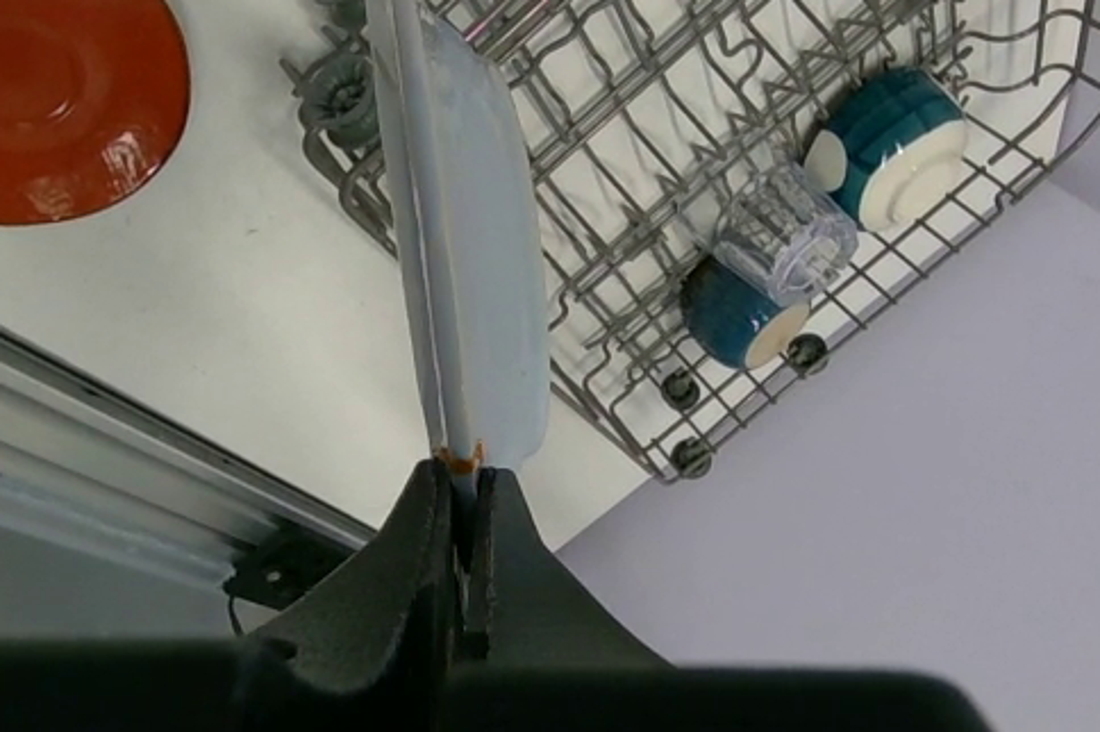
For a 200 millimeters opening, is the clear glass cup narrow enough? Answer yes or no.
Yes.
